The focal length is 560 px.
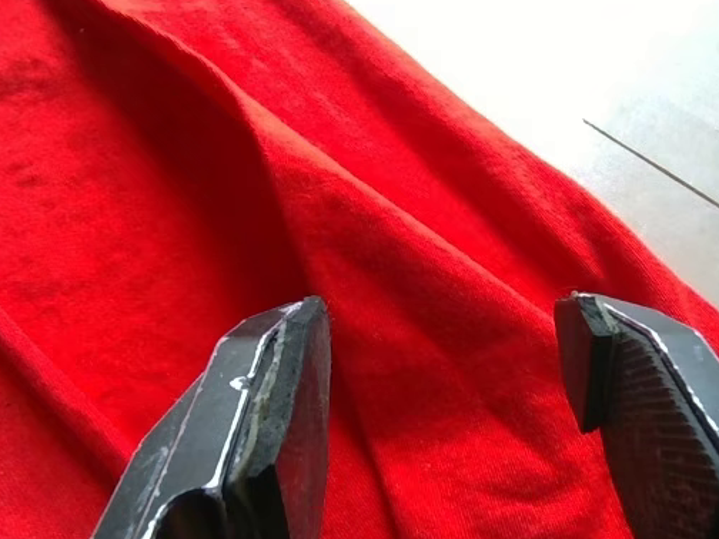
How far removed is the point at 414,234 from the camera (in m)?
0.113

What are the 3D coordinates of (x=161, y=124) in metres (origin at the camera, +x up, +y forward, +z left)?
(0.040, 0.155, 0.054)

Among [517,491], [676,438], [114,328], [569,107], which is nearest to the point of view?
[676,438]

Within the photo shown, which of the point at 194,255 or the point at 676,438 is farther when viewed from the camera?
the point at 194,255

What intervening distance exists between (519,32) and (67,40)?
140 millimetres

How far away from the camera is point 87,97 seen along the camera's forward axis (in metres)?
0.161

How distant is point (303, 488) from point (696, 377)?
4.9 cm

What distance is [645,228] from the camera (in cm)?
14.4

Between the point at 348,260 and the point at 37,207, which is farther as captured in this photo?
the point at 37,207

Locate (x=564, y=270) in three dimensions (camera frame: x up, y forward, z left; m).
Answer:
(0.000, 0.128, -0.047)

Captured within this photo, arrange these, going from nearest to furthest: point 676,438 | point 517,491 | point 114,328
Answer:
point 676,438, point 517,491, point 114,328

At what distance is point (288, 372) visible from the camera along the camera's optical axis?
0.071 m

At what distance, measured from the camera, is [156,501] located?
0.057m

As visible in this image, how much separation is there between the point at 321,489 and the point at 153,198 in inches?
3.68

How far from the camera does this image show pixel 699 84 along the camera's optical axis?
17.0 centimetres

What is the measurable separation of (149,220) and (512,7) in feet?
0.437

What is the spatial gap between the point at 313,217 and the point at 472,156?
4.7cm

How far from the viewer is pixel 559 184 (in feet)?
0.440

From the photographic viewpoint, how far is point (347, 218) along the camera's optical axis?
114mm

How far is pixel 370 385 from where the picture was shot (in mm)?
114

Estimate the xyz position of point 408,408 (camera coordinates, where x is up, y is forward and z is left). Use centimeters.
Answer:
(-2.7, 11.1, -1.0)

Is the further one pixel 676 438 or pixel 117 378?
pixel 117 378
